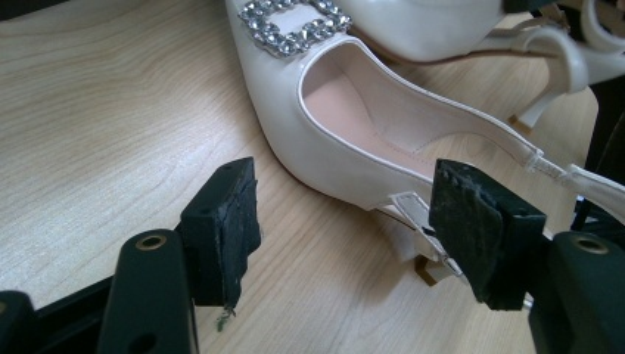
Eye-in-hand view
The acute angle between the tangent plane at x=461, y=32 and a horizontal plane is 79°.
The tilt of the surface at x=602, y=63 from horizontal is 60°.
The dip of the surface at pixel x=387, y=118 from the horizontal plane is 89°.
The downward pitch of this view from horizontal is 57°.
